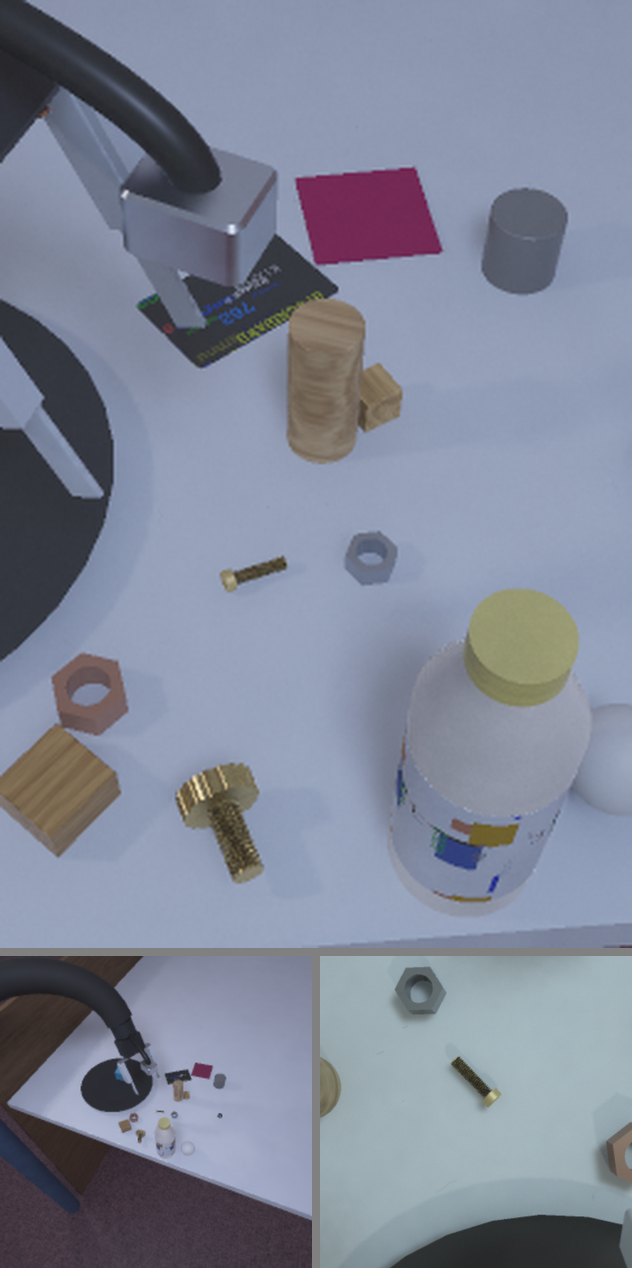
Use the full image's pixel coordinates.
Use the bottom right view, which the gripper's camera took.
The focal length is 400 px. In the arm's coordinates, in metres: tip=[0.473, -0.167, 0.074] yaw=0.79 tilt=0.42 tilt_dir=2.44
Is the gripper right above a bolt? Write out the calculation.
Bolt: pixel (476, 1081)
Where the gripper would land: (486, 1164)
Offset right in the image ~ -0.003 m
Offset up in the image ~ 0.040 m
Image right, in the arm's axes = (cos(yaw), sin(yaw)) = (cos(0.79), sin(0.79)) = (0.704, 0.710)
Image up, in the arm's axes = (-sin(yaw), cos(yaw)) = (-0.710, 0.704)
Move = offset right * image right + offset up * image up = -0.003 * (0.704, 0.710) + 0.040 * (-0.710, 0.704) = (-0.031, 0.026) m
Target = tip + move = (0.473, -0.167) + (-0.031, 0.026) = (0.442, -0.141) m
Distance to move = sqrt((-0.031)**2 + 0.026**2) = 0.040 m
Lined up (within 0.02 m)? 0.040 >= 0.02, so no
